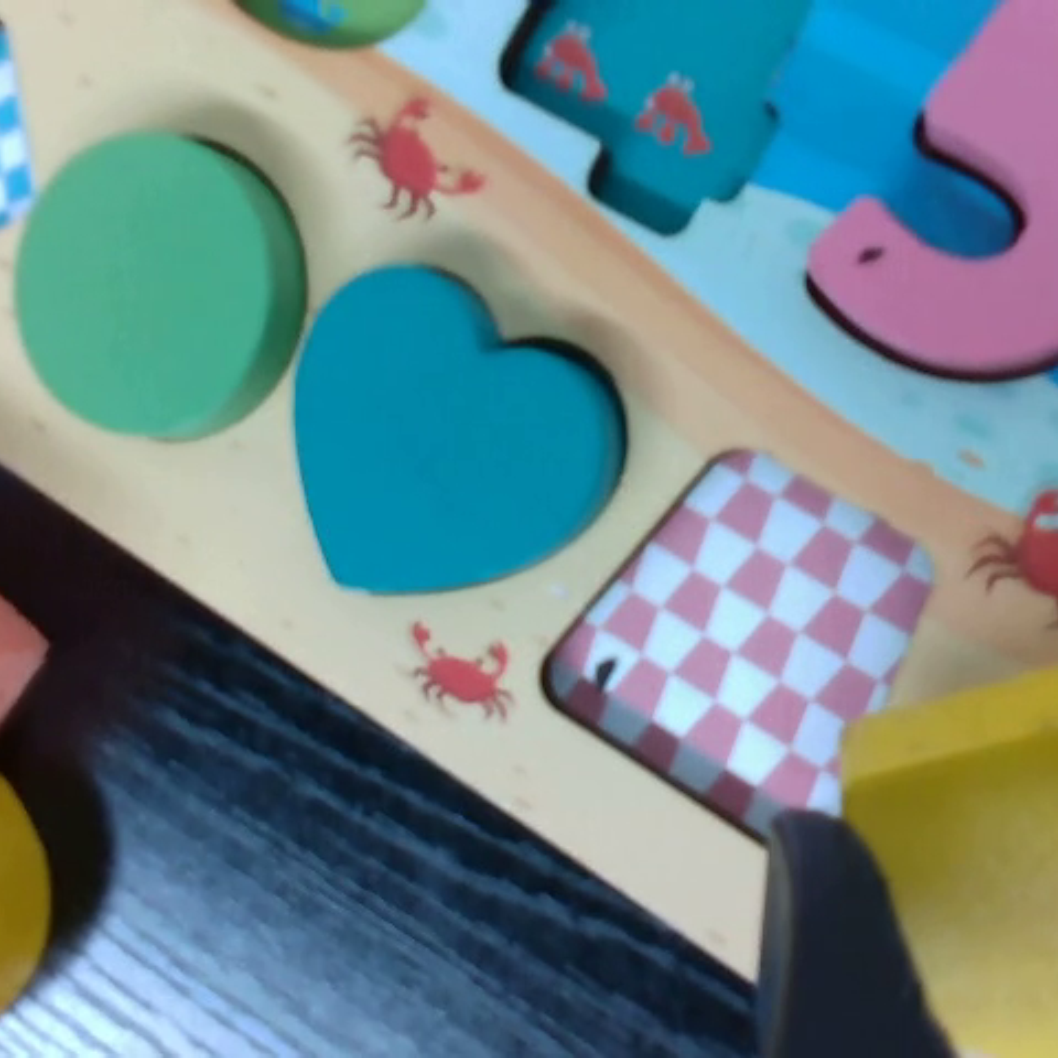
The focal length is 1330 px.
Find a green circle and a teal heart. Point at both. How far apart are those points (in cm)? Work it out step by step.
Green circle: pixel (159, 270), depth ≈ 10.4 cm
Teal heart: pixel (459, 450), depth ≈ 10.1 cm
Offset across the image ≈ 2.8 cm
Depth offset = 10.4 − 10.1 = 0.3 cm
Total distance = √(offset across the image² + depth offset²) = √(2.8² + 0.3²) = 2.8 cm
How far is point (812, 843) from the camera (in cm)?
10.3
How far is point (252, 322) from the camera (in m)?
0.102
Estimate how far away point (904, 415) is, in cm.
9.5
